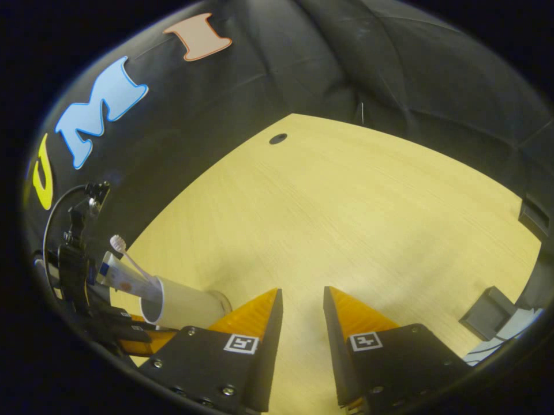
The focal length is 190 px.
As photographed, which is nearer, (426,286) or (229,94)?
(426,286)

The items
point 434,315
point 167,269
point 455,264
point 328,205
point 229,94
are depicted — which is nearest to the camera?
point 434,315

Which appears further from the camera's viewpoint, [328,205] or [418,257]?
[328,205]

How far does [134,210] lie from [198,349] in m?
0.668

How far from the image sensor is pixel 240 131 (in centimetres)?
57.3

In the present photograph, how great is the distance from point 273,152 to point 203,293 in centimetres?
37.5

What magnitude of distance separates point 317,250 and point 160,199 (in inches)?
22.76

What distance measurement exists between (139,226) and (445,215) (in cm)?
83.0

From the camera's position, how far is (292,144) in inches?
17.15

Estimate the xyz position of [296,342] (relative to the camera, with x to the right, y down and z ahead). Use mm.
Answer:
(17, 160, 151)

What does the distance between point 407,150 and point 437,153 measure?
2.23 inches

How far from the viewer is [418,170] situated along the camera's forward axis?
0.225 m

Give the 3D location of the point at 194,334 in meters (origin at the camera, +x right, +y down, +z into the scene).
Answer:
(-0.044, 0.069, 0.068)

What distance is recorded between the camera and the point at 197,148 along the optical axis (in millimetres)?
540

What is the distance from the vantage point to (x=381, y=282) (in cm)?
15.9

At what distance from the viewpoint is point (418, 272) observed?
144 millimetres

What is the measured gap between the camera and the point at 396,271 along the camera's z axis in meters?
0.159

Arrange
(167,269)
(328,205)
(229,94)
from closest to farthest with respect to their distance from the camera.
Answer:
(328,205)
(167,269)
(229,94)

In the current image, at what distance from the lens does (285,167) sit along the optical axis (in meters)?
0.379

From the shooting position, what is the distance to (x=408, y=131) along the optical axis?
40.2 cm

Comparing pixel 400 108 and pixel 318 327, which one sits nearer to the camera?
pixel 318 327

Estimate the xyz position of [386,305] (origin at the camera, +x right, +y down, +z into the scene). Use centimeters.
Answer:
(10.6, 10.7, 14.0)

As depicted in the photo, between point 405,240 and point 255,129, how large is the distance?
0.578 meters
